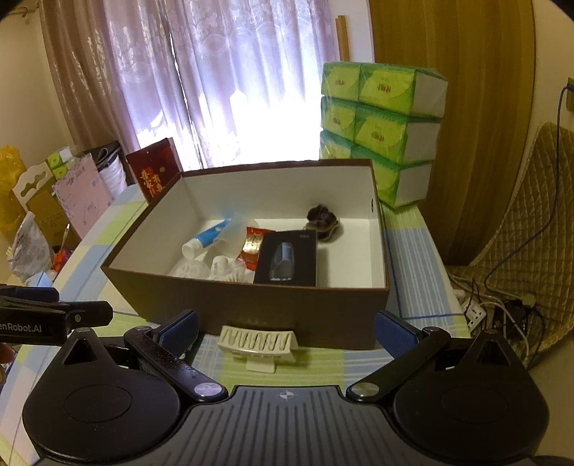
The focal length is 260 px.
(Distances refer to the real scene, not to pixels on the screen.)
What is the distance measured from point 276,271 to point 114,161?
1518mm

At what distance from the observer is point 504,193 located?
64.4cm

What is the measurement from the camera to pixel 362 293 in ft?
0.702

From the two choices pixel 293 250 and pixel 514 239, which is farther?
pixel 514 239

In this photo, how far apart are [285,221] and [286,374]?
0.277 meters

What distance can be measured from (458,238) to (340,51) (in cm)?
78.1

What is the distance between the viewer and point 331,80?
48.5 cm

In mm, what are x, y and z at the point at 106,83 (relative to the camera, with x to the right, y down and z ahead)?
(-1088, -998, 1118)

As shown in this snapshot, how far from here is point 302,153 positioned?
146.2 cm

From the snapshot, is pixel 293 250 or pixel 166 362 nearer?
pixel 166 362

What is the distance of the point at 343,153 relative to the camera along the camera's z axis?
528mm

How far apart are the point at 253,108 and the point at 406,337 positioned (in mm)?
1475

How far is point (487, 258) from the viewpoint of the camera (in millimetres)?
696

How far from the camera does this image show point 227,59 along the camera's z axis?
113.7cm

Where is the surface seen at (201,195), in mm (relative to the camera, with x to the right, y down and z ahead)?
(-160, -101, 485)

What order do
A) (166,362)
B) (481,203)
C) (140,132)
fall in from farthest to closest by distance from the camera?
(140,132)
(481,203)
(166,362)

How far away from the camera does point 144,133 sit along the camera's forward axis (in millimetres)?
1395

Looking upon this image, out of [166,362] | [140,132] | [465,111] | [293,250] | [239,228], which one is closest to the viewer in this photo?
[166,362]

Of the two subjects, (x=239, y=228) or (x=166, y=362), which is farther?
(x=239, y=228)

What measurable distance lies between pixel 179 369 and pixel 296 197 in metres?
0.406

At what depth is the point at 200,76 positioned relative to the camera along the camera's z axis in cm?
118.6

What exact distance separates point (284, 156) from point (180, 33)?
953 mm

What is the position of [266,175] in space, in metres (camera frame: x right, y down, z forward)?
(-0.032, -0.120, 0.430)
